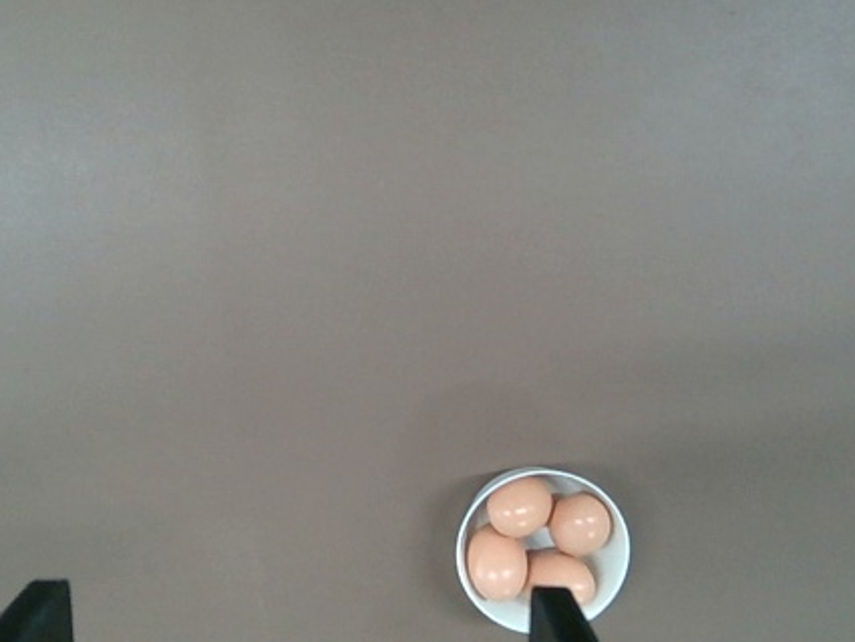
Compute the lateral displacement of the egg seen at (x=495, y=556) from the center of the fingertips.
A. 4.2 inches right
B. 4.2 inches left

A

For alignment with the bowl seen at (x=610, y=562), would you move the gripper left or right?
A. left
B. right

B

Would a 9 inches advance of the TCP along its approach vector fall short of the egg seen at (x=495, y=556)?
A. Yes
B. No

A

How far ahead of the fingertips is the bowl seen at (x=610, y=562), measured along the gripper's pointing direction?
A. 30.0 inches
B. 134.8 inches
C. 14.1 inches
D. 63.5 inches

C

